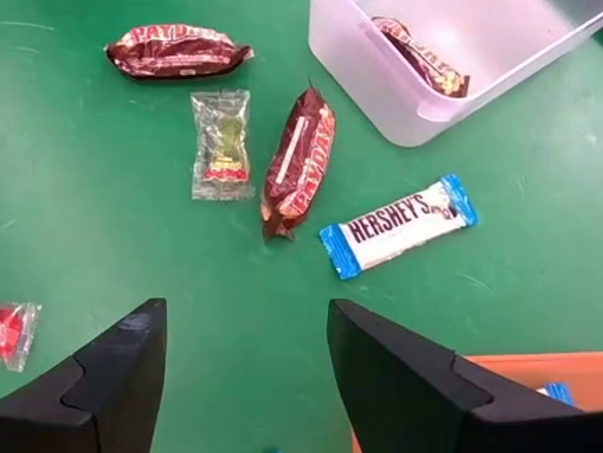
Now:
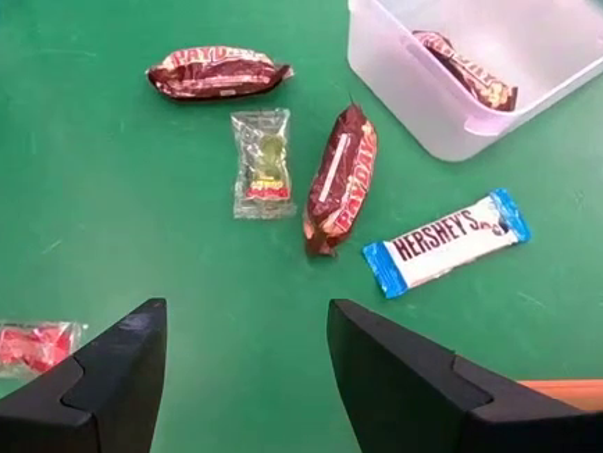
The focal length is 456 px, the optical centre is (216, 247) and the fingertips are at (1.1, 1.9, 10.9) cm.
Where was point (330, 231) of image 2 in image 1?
[287, 213]
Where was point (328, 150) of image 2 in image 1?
[286, 133]
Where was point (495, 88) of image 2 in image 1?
[448, 75]
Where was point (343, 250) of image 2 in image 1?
[300, 232]
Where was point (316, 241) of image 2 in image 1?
[272, 222]
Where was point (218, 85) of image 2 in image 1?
[178, 64]
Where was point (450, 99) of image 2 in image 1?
[405, 85]
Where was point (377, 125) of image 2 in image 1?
[334, 109]
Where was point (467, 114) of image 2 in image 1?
[421, 100]
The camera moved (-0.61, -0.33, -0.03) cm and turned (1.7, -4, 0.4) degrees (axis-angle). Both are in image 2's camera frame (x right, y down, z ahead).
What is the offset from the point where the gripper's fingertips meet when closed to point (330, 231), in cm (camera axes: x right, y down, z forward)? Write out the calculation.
Same point in image 1: (287, 213)
Lens distortion: small, but the point shifts too little to triangulate reliably
Depth ~ 25.4 cm
Right of the camera = (x - centre x) * depth / focal length = (330 - 216) * 25.4 / 456 = 6.3 cm
Down from the camera = (y - centre y) * depth / focal length = (231 - 247) * 25.4 / 456 = -0.9 cm
Offset = (right, down, depth) - fingertips = (6.3, -0.9, 25.4) - (1.1, 1.9, 10.9) = (5.2, -2.8, 14.5) cm
Would the fingertips close on that exact spot? no
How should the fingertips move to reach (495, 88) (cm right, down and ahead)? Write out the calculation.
Same point in image 1: (448, 75)
Lens distortion: small
With the camera's turn undone = (448, 75) rotated by (-1.7, 4, -0.4) degrees = (486, 82)
Shift in x = 486 - 495 = -9 px, too small to triangulate
Depth ~ 26.8 cm
Right of the camera ~ 16.6 cm
Down from the camera ~ -9.5 cm
Offset = (right, down, depth) - fingertips = (16.6, -9.5, 26.8) - (1.1, 1.9, 10.9) = (15.5, -11.4, 15.9) cm
Would the fingertips close on that exact spot? no
